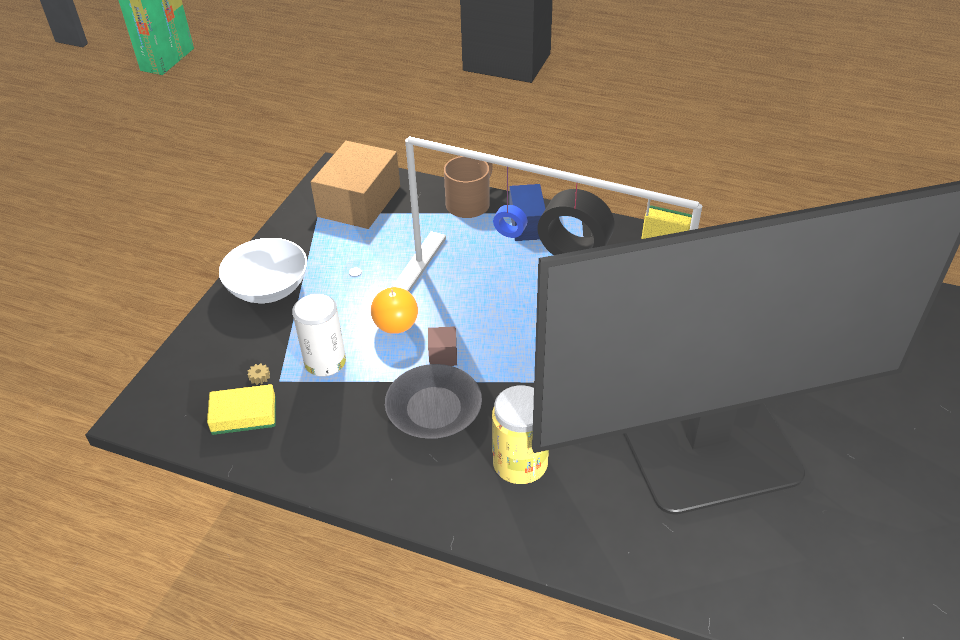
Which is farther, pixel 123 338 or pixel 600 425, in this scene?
pixel 123 338

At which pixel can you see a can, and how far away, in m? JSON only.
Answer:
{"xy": [319, 334], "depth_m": 1.363}

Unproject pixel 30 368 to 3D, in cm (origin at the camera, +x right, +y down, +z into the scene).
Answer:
(-114.1, 12.3, 233.4)

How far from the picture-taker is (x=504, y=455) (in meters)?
1.243

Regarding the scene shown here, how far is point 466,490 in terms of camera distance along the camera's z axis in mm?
1279

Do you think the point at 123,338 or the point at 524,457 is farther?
the point at 123,338

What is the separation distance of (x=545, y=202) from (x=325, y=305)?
0.547 m

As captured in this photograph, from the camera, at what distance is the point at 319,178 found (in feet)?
5.458

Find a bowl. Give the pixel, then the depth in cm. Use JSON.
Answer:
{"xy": [263, 269], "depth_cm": 160.5}

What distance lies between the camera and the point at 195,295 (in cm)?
251.5

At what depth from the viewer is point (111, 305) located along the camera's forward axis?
2493mm

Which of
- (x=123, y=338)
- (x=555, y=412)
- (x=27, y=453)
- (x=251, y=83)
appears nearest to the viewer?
(x=555, y=412)

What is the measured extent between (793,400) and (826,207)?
1.454 feet

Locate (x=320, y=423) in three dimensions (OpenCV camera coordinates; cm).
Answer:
(-23.7, 15.4, 136.8)

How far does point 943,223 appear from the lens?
3.568 feet

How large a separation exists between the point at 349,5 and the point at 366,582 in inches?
101.95

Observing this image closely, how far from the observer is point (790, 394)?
1.257 meters

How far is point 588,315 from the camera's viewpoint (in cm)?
104.3

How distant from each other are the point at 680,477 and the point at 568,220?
1.943ft
